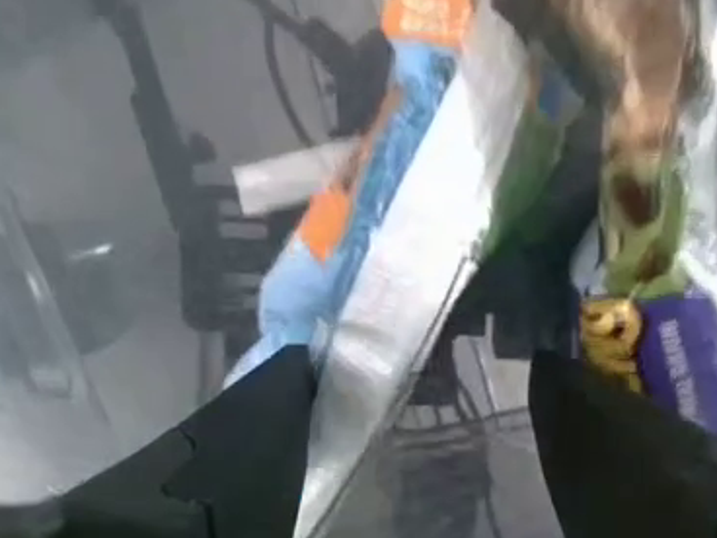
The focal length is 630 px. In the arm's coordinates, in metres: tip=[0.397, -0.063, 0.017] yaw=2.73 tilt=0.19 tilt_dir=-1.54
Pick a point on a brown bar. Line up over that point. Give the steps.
Brown bar: at (647, 215)
Where the gripper would land: (423, 377)
Gap right in the picture ≈ 0.031 m
Gap up in the picture ≈ 0.030 m
Picture right, in the arm's axes = (cos(yaw), sin(yaw)) = (cos(2.73), sin(2.73)) = (-0.916, 0.400)
Picture up, in the arm's axes = (-sin(yaw), cos(yaw)) = (-0.400, -0.916)
Move = gap right × picture right + gap up × picture up = 0.031 × (-0.916, 0.400) + 0.030 × (-0.400, -0.916) = (-0.040, -0.015) m
Target = tip + move = (0.397, -0.063) + (-0.040, -0.015) = (0.357, -0.078) m
Length of the move = √((-0.040)² + (-0.015)²) = 0.043 m
Lined up before moving (within 0.02 m)? 0.043 ≥ 0.02, so no
